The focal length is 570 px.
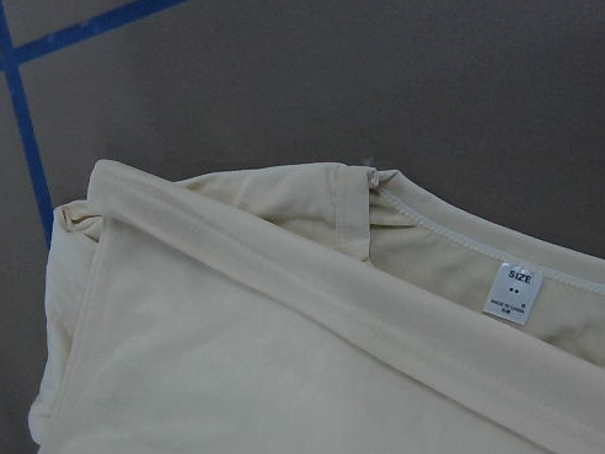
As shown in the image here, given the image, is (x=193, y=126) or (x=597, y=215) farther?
(x=193, y=126)

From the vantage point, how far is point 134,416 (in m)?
0.321

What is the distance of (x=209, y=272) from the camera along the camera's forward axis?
316mm

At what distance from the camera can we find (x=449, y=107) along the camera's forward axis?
27.8 centimetres

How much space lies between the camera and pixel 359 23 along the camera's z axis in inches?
11.25

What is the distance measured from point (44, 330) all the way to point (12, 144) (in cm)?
11.4

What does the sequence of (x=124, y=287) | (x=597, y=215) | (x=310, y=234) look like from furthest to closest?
(x=124, y=287) > (x=310, y=234) > (x=597, y=215)

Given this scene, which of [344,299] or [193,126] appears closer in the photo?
[344,299]

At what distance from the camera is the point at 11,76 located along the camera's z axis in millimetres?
343

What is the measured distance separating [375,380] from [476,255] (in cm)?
8.3

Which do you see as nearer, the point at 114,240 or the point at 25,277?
the point at 114,240

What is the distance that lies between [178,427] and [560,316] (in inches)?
8.32

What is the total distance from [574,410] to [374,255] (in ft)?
0.395

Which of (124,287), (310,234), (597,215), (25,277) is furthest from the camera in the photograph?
(25,277)

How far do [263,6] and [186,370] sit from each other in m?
0.201

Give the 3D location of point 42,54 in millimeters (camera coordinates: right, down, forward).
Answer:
(-151, -100, 336)

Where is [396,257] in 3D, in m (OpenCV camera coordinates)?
(0.048, 0.016, 0.288)

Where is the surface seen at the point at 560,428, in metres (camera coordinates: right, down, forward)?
(0.124, 0.097, 0.269)

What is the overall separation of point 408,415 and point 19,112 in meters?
0.283

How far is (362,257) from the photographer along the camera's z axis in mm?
292

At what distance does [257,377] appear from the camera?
0.308 metres

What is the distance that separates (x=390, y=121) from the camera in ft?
0.935

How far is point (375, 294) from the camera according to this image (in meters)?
0.286
